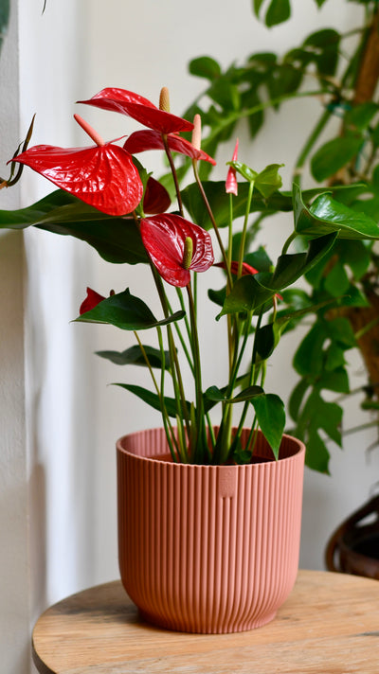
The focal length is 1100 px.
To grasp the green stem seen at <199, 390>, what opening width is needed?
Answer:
About 5 mm
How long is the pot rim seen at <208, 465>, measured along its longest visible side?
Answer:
About 155 mm
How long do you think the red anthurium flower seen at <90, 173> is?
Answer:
About 86 mm
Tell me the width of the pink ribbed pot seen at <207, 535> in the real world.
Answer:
About 162 mm
